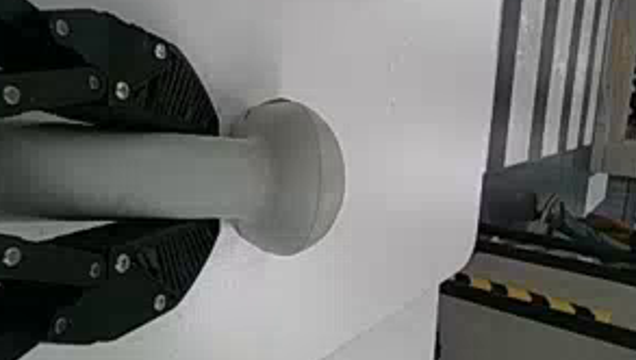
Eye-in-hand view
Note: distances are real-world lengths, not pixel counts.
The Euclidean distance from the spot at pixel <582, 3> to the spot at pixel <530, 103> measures 166.8 centimetres.
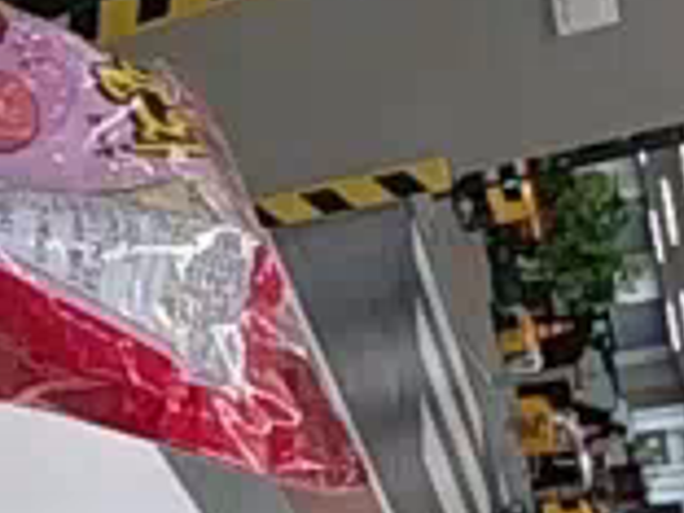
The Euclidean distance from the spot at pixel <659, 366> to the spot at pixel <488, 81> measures 815.5 centimetres.
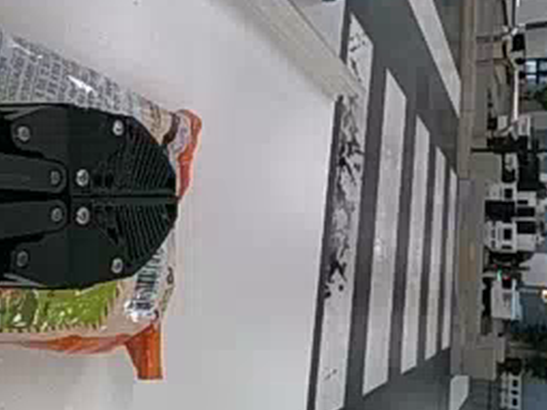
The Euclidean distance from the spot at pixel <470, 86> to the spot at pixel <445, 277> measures 280.8 centimetres.
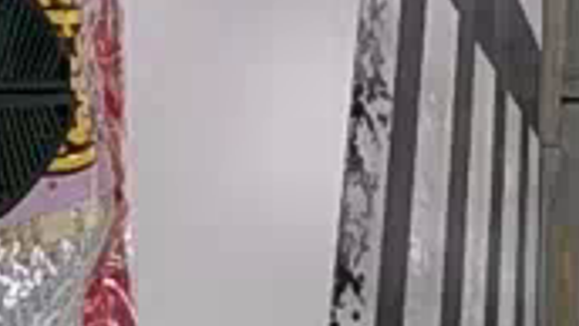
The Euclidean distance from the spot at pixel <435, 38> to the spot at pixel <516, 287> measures 247.7 centimetres.
